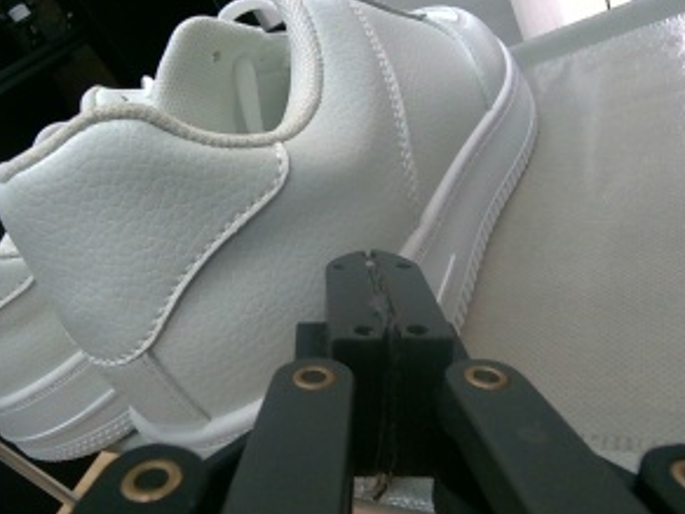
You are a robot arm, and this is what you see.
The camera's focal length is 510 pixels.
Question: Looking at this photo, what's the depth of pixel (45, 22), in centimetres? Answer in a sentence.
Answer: Pixel (45, 22) is at a depth of 121.2 cm.

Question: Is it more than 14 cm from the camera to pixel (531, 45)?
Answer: Yes

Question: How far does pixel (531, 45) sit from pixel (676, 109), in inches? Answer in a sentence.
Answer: The distance of pixel (676, 109) from pixel (531, 45) is about 4.4 in.

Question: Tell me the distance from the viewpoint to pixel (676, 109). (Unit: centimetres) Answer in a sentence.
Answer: The range from the camera to pixel (676, 109) is 19.0 cm.

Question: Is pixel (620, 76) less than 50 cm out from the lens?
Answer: Yes

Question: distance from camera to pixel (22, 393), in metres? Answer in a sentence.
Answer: In camera coordinates, pixel (22, 393) has a depth of 0.173 m.

